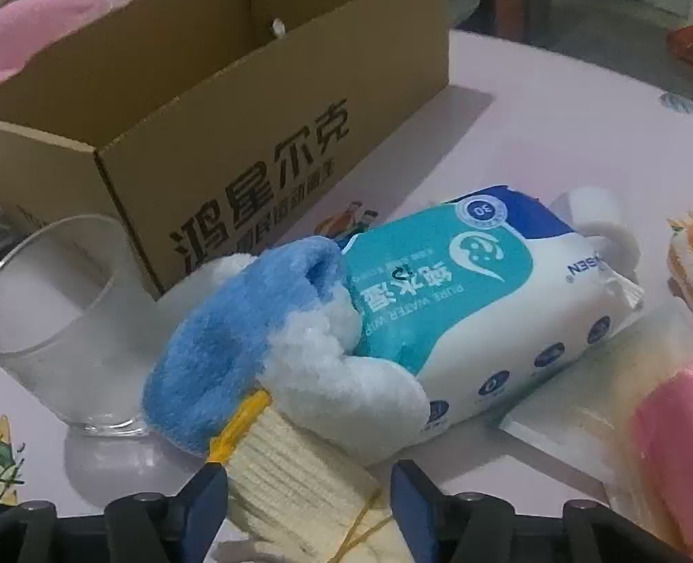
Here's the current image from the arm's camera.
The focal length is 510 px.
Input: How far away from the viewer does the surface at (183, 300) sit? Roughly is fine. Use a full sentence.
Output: The surface at (183, 300) is at a depth of 21 centimetres.
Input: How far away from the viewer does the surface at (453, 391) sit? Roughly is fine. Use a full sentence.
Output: The surface at (453, 391) is at a depth of 17 centimetres.
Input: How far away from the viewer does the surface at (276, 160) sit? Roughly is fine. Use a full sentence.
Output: The surface at (276, 160) is at a depth of 26 centimetres.
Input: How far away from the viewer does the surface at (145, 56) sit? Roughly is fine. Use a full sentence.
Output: The surface at (145, 56) is at a depth of 38 centimetres.
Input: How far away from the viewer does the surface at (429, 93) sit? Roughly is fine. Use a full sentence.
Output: The surface at (429, 93) is at a depth of 38 centimetres.
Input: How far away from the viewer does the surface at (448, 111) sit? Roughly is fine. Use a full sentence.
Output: The surface at (448, 111) is at a depth of 37 centimetres.
